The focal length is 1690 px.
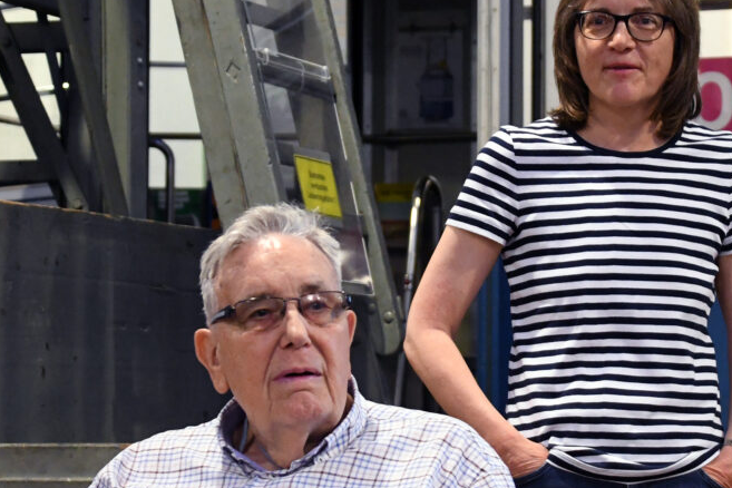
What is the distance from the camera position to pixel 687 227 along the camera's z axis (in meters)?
2.71

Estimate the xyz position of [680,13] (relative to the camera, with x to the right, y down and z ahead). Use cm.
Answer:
(51, -38, 274)

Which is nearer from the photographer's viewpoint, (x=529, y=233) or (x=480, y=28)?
(x=529, y=233)

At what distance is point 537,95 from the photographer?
189 inches

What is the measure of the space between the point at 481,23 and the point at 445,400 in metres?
2.18

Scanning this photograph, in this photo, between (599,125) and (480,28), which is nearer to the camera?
(599,125)

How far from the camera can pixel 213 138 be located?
4.96 m

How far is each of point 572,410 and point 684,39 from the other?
644 millimetres

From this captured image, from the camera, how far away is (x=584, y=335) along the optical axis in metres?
2.67

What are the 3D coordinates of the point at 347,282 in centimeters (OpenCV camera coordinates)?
(-6, 12, 514)

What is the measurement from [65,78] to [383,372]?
2015 millimetres

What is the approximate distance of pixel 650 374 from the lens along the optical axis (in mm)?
2647

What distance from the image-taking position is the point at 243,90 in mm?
4916

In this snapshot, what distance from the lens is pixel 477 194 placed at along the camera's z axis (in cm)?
277

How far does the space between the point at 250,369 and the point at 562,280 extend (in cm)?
53

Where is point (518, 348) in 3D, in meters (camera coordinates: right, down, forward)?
(0.25, 0.17, 2.75)

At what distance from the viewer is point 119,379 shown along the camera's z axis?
467 cm

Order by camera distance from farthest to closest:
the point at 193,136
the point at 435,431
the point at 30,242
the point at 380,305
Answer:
1. the point at 193,136
2. the point at 380,305
3. the point at 30,242
4. the point at 435,431

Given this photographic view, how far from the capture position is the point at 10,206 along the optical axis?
405cm

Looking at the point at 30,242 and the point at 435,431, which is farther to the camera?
the point at 30,242

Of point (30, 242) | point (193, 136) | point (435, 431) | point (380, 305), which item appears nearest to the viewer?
point (435, 431)

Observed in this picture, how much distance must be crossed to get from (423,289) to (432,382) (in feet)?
0.52

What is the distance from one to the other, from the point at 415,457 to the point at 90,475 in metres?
1.31
